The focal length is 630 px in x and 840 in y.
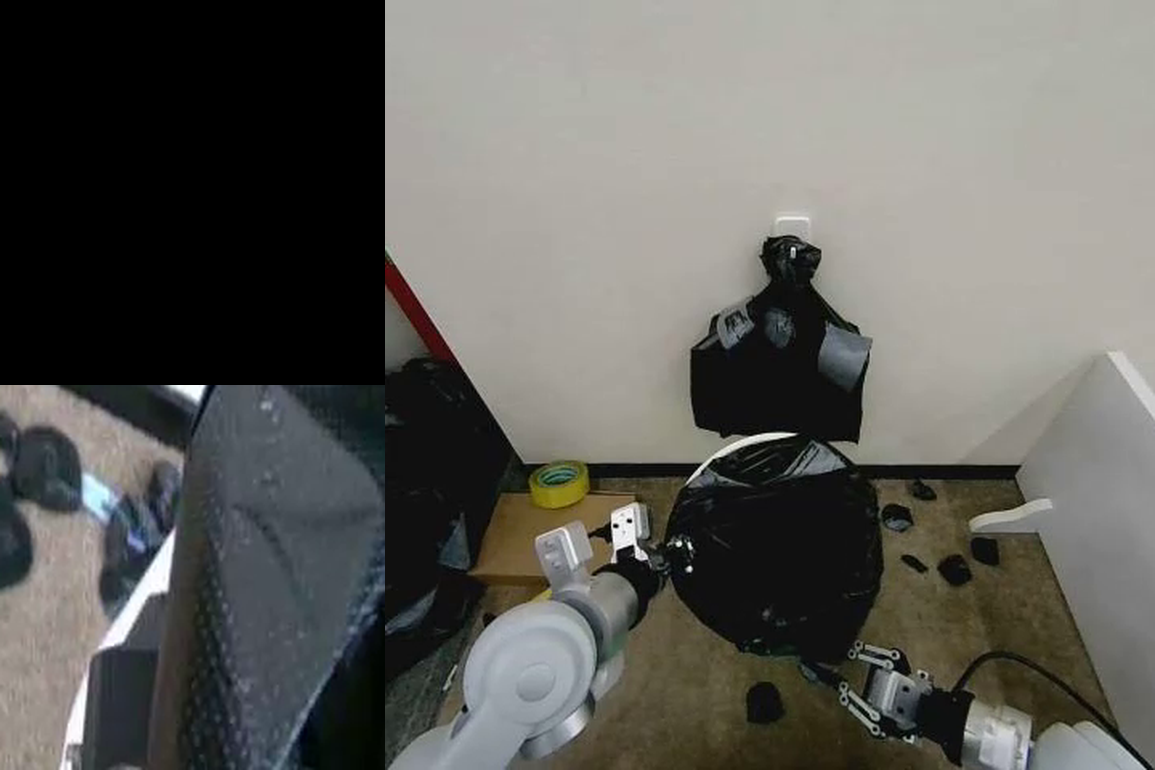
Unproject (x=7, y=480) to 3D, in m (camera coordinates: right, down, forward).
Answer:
(-0.156, -0.061, 0.517)

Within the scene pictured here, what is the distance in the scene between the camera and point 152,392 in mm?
578

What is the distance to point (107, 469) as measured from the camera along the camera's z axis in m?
0.58

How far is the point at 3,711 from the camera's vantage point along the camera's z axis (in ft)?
1.53

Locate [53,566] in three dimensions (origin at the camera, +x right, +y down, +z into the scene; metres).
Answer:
(-0.119, -0.007, 0.525)

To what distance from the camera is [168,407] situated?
0.59 meters

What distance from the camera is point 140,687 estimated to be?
4.90 inches

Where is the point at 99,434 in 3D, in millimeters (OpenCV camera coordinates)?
(-87, -99, 585)

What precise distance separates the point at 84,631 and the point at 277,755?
457mm

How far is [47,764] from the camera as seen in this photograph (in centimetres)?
47.8

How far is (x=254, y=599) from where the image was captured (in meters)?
0.09

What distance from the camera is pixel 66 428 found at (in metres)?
0.57

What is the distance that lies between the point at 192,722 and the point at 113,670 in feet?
0.14

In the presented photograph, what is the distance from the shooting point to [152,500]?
1.934 ft
